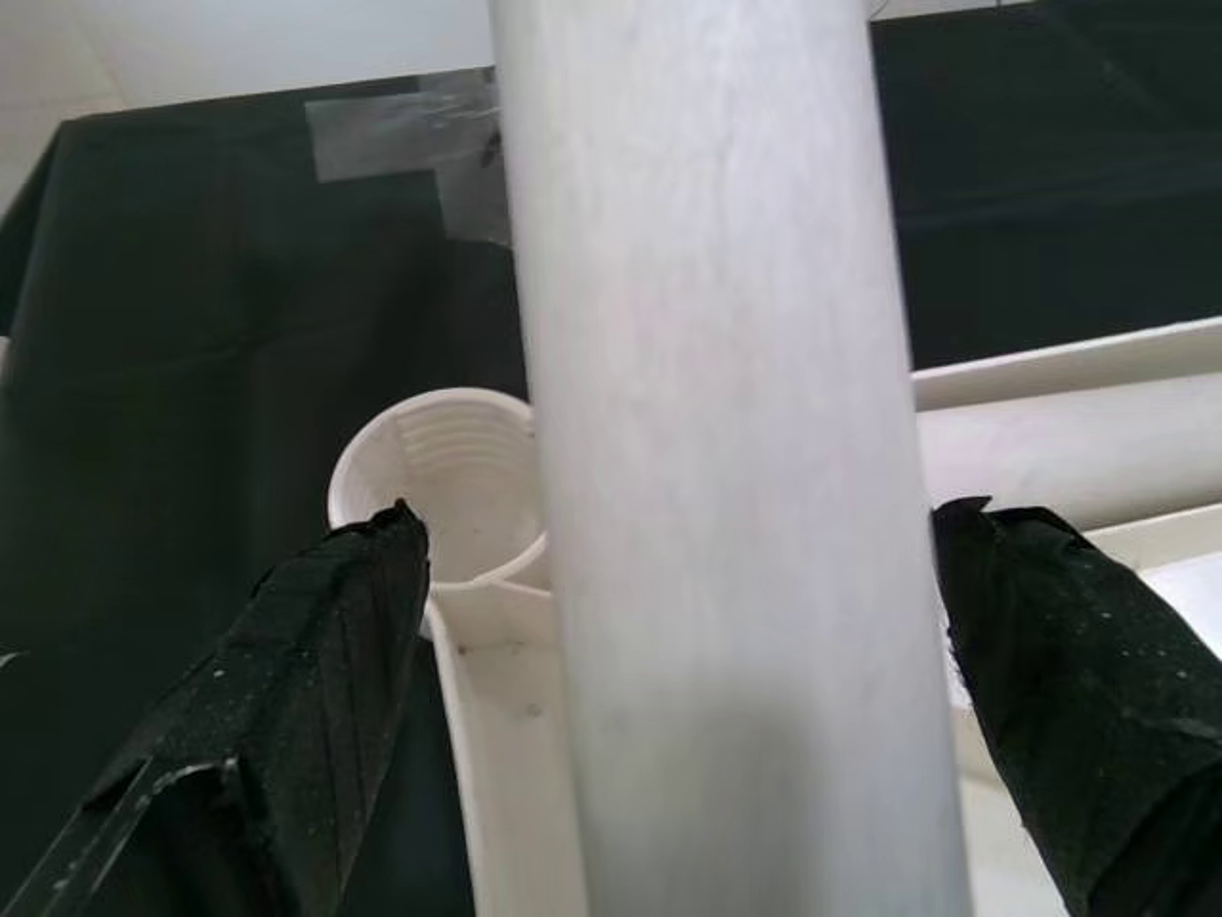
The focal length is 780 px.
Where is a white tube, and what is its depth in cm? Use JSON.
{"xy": [711, 287], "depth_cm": 5.7}
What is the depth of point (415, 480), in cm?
26.1
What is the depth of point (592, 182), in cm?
6.1
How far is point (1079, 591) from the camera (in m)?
0.08
